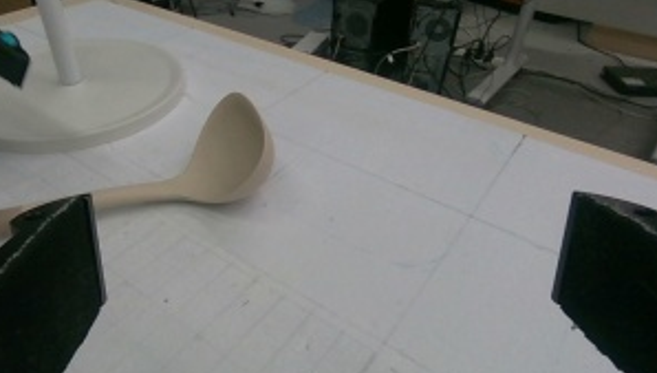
[request] Find the depth of the surface at (139, 314).
[reply] That's 0.249m.
[request] Which of the two, the surface at (340, 151) or the surface at (419, 232), is further from the camera?
[reply] That would be the surface at (340, 151).
[request] From where the camera sits, does the surface at (556, 201) lie nearer than the surface at (186, 100)? (yes/no)
[reply] yes
[request] Depth reading at the surface at (153, 254)?
[reply] About 0.283m.
[request] Estimate the real-world distance between the surface at (556, 201) and the surface at (186, 100).
[reply] 0.316m or so.
[request] What distance separates the surface at (419, 232) from the surface at (340, 151)?
[reply] Roughly 0.102m in a straight line.
[request] How far does the camera sit from the surface at (203, 265)?
[reply] It's about 0.280m away.
